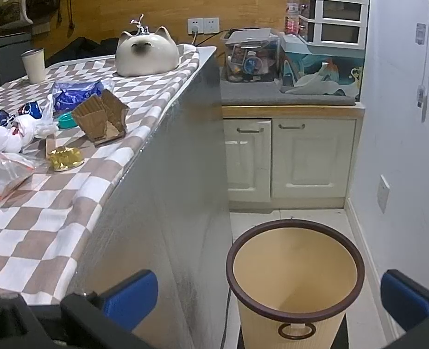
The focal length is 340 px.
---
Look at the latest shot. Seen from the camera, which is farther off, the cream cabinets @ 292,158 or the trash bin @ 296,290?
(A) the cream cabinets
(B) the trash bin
(A) the cream cabinets
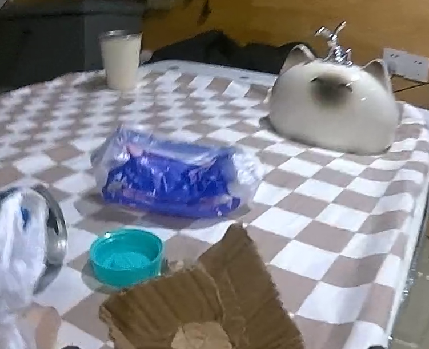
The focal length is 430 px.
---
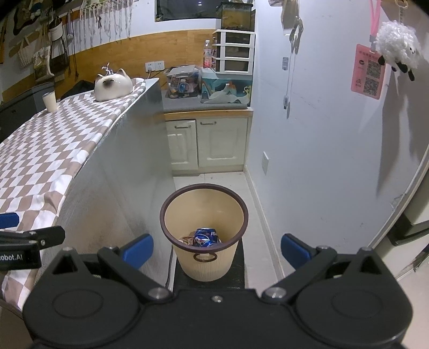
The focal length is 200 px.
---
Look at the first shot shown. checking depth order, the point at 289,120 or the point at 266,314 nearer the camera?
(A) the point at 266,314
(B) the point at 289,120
(A) the point at 266,314
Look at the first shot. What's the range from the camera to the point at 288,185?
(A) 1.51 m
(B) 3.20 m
(A) 1.51 m
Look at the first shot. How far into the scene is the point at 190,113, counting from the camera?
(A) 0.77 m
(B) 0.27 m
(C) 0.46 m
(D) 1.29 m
(A) 0.77 m
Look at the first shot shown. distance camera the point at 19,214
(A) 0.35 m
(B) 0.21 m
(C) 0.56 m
(A) 0.35 m
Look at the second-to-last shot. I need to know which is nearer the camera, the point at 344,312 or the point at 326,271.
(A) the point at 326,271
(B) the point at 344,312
(B) the point at 344,312
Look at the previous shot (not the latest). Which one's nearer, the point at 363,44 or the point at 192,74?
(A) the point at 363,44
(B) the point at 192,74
(B) the point at 192,74
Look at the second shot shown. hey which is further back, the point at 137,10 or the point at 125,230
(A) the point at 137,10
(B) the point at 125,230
(A) the point at 137,10
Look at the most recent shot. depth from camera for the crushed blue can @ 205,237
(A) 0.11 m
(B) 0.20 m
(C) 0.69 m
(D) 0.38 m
(C) 0.69 m
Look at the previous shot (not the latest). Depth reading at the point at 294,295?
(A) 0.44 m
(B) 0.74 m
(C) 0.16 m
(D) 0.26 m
(D) 0.26 m
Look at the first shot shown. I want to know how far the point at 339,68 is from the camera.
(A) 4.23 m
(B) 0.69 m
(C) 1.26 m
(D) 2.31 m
(C) 1.26 m
